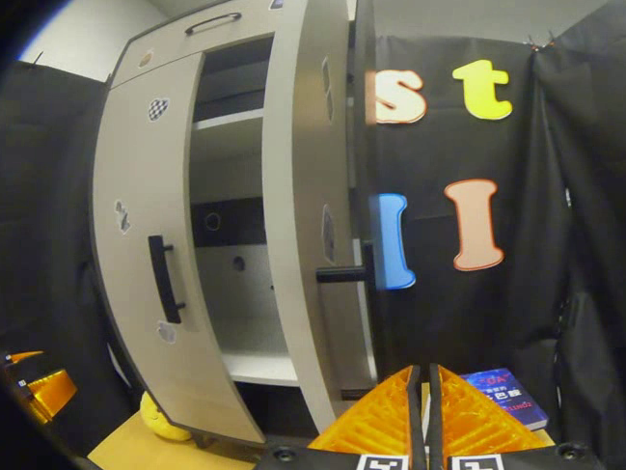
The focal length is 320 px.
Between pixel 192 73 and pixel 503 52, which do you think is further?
pixel 503 52

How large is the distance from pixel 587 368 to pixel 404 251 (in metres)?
0.748

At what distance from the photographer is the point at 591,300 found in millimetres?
632

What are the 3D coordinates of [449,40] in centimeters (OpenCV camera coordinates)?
(41.0, -81.2, 83.4)

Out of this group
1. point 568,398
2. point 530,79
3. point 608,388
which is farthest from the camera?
point 530,79

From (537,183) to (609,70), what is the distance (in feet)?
1.628

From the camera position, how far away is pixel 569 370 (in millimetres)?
654

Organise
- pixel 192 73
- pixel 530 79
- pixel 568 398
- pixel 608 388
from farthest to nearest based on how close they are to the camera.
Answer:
pixel 530 79 > pixel 568 398 > pixel 608 388 > pixel 192 73

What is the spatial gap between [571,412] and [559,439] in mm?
191

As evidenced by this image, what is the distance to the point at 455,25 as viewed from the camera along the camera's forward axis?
2.752ft

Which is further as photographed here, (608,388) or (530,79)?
(530,79)

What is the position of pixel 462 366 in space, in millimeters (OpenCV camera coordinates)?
(480, 527, 890)

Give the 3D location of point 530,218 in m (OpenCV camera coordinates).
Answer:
(0.685, -0.064, 0.804)

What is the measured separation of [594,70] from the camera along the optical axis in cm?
45.5

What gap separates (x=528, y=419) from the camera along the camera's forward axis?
0.412 m

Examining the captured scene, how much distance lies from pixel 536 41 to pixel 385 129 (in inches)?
32.29

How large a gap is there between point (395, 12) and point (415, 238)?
991 mm

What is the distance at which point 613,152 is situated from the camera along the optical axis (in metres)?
0.451

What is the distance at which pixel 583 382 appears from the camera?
0.588 m

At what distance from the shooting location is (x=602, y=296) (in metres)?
0.568

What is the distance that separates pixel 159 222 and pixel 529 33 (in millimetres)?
1414

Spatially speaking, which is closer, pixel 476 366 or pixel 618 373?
pixel 618 373

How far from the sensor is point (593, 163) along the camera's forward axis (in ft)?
1.780
